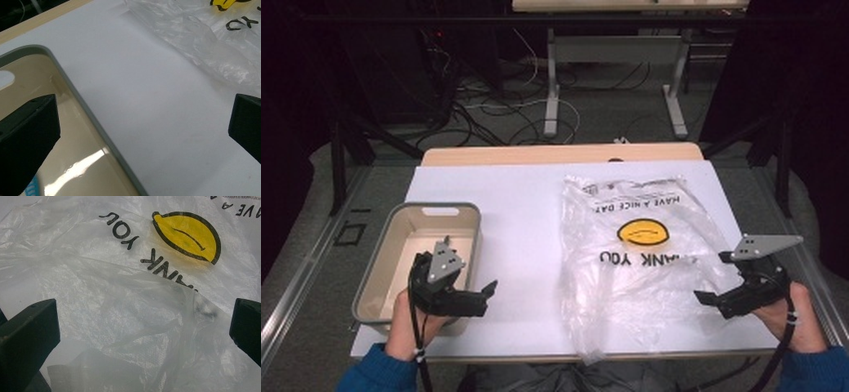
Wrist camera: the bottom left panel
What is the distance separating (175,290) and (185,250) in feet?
0.21

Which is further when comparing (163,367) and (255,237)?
(255,237)

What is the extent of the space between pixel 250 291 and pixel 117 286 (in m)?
0.18

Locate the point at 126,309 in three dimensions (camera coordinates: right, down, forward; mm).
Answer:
(-5, 19, 221)

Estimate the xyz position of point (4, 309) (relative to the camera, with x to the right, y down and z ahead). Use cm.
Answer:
(-15.6, 2.0, 21.7)

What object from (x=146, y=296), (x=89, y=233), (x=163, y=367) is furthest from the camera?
(x=89, y=233)

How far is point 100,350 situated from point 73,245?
161mm

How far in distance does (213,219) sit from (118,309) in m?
0.23

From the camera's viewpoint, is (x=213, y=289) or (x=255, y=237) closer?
(x=213, y=289)

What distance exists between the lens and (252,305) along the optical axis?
83 millimetres

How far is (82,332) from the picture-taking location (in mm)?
207

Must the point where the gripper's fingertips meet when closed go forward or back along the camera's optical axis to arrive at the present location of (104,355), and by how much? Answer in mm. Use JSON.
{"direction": "forward", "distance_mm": 83}

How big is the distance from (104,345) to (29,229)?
0.739 ft

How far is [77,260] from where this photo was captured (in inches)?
10.02

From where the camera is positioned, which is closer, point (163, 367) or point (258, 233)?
point (163, 367)

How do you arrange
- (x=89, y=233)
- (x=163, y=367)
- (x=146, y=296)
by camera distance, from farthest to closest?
(x=89, y=233), (x=146, y=296), (x=163, y=367)

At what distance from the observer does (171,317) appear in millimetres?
217

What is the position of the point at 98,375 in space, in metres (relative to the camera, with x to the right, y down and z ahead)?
(-0.033, 0.086, 0.186)

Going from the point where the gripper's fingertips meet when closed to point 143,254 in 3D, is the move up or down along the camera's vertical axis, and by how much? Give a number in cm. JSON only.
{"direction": "up", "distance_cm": 6.4}

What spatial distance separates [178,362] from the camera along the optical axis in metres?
0.19

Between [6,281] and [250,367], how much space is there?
0.32 meters

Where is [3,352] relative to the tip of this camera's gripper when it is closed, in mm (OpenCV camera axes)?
(-48, 12, -56)

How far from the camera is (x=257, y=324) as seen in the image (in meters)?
0.08

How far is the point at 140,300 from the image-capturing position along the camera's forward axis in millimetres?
227

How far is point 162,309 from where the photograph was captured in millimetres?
222

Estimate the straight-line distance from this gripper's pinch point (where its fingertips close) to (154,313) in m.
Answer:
0.11

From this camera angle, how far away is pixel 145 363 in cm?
19.2
